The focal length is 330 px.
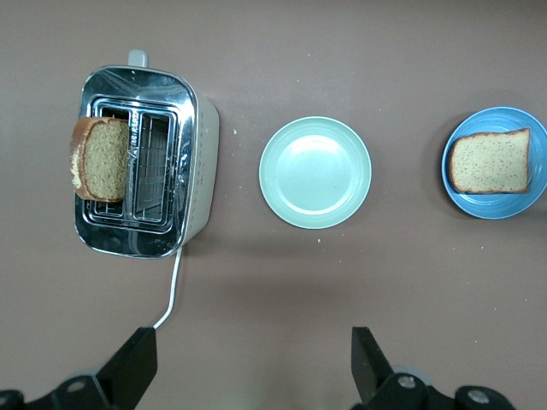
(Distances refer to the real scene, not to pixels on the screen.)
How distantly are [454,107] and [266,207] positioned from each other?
0.387 metres

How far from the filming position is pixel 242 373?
0.667m

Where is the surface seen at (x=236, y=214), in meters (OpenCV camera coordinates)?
(-0.075, 0.011, 0.622)

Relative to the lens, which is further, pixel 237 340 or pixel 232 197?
pixel 237 340

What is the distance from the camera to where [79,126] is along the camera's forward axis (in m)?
0.376

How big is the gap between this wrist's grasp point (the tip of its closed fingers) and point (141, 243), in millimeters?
326

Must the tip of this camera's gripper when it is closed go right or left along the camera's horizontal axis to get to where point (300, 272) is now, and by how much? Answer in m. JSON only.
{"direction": "right", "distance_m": 0.057}

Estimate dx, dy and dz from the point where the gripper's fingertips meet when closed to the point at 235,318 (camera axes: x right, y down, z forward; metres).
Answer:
(-0.070, 0.153, 0.485)

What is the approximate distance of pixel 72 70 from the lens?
0.587m

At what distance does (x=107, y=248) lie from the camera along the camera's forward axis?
1.454ft

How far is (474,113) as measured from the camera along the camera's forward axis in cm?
59.6

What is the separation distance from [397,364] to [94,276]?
625 millimetres

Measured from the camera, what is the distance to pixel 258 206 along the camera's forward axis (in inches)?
24.38

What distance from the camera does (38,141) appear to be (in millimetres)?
605

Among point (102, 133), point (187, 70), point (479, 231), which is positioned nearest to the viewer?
point (102, 133)

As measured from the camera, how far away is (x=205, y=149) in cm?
48.8

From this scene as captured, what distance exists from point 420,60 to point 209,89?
0.379 metres

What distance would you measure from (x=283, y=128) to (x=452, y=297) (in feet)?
1.516

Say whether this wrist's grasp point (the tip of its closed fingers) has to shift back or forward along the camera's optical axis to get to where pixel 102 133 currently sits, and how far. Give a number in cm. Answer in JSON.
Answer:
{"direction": "forward", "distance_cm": 23.6}

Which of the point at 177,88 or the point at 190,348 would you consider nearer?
the point at 177,88

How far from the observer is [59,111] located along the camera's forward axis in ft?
1.960

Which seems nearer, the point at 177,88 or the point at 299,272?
the point at 177,88

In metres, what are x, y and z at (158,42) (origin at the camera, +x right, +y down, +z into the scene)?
(-0.208, -0.294, 0.580)

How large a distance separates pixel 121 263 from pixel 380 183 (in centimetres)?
51.5

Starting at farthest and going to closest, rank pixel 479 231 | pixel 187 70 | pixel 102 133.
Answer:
pixel 479 231 → pixel 187 70 → pixel 102 133

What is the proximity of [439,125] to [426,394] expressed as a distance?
59.7 centimetres

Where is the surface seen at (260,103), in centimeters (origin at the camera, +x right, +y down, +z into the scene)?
(-2.9, -18.9, 59.4)
